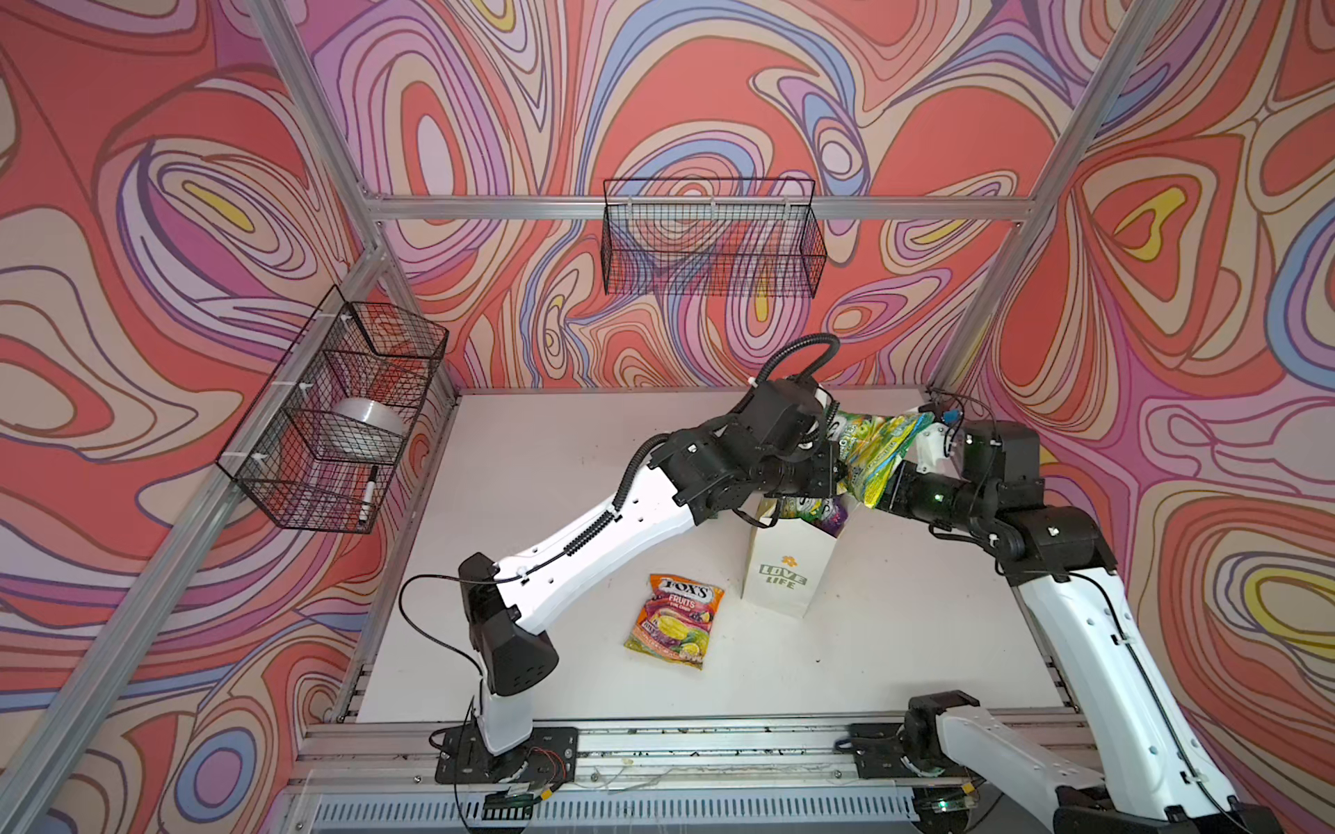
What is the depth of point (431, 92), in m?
0.801
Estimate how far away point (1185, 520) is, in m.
0.663
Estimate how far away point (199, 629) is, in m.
0.601
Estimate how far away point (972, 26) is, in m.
0.752
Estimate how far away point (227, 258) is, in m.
0.648
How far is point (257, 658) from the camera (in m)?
0.682
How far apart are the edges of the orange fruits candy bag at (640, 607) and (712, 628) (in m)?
0.126
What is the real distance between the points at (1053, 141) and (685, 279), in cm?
67.2
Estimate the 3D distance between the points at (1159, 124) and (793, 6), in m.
0.540
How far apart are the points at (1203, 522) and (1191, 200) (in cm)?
41.5
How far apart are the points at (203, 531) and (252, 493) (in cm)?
6.5
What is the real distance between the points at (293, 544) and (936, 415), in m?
0.916
